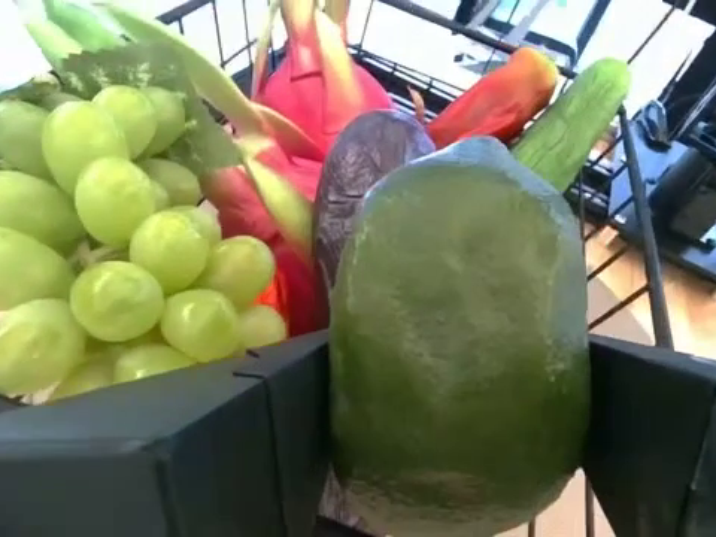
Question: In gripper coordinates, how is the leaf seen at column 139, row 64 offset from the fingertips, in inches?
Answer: 3.6 to the left, 2.6 up, 2.4 forward

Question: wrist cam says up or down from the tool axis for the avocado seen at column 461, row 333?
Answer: up

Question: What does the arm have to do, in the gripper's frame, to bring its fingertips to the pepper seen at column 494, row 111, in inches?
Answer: 1.4 to the right, 1.9 up, 6.7 forward

